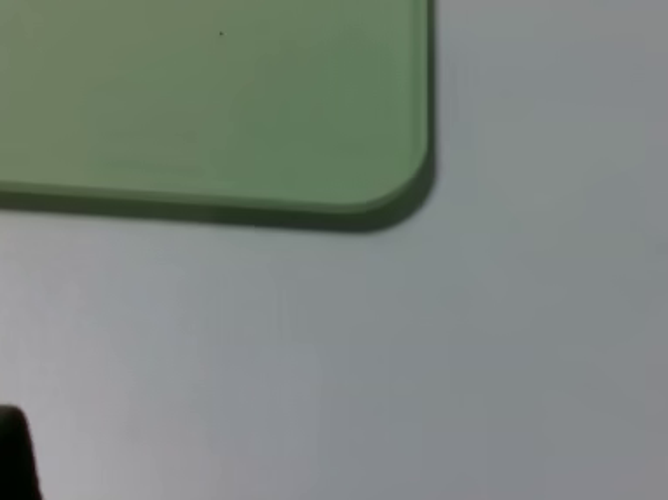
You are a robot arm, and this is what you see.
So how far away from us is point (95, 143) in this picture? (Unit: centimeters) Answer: ~43 cm
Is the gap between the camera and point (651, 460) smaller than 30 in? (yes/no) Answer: Yes
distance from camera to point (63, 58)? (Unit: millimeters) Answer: ~450 mm
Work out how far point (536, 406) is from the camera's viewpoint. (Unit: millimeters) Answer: ~379 mm
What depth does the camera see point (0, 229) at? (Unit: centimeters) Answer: ~41 cm
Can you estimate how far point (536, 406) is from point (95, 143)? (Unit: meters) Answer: ~0.20 m
